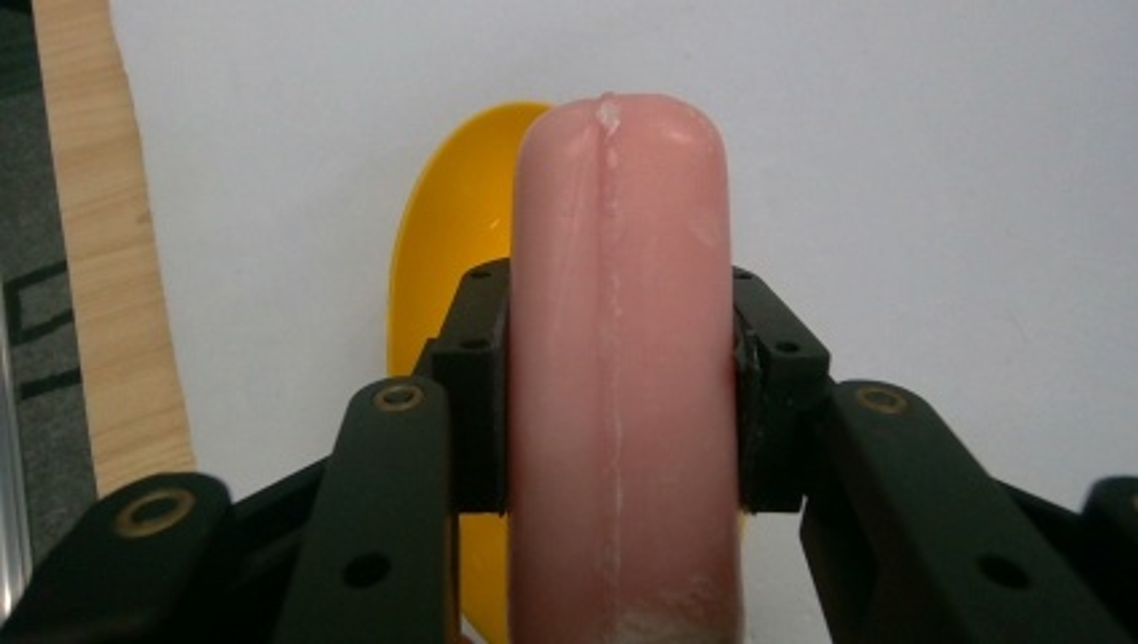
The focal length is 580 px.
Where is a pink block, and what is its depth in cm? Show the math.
Pixel: (621, 377)
Opposite edges: (511, 368), (731, 368)
Span in pixels = 731 − 511 = 220 px
Physical span ≈ 3.2 cm
Depth = focal length × physical span / span in pixels = 580 × 3.2 / 220 = 8.4 cm
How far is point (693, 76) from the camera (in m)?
0.208
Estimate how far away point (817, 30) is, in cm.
21.4
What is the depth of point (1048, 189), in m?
0.195
